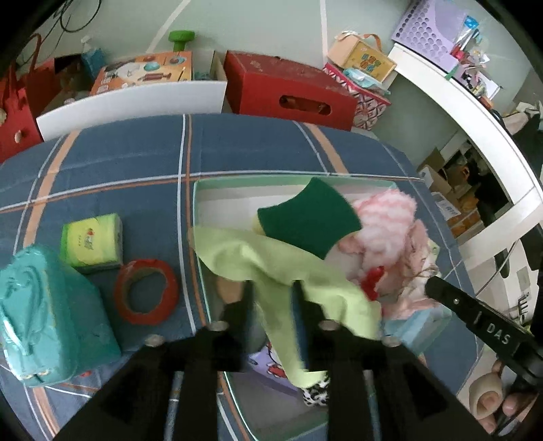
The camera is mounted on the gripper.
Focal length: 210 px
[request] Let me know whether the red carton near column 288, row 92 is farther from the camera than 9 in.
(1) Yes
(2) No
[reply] 1
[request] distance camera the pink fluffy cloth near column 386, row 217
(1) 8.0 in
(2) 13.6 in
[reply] 1
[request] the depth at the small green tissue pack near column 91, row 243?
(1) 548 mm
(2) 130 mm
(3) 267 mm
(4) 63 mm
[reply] 2
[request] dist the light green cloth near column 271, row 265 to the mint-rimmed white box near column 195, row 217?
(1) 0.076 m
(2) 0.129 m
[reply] 1
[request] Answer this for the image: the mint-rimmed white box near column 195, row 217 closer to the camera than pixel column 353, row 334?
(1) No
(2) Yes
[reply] 1
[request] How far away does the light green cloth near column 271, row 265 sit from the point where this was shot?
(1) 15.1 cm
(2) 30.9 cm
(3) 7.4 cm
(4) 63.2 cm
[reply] 1
